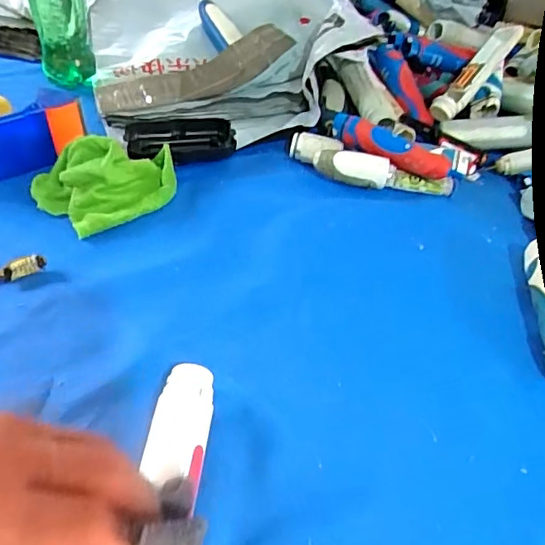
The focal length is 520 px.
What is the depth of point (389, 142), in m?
0.527
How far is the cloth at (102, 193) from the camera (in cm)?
48.8
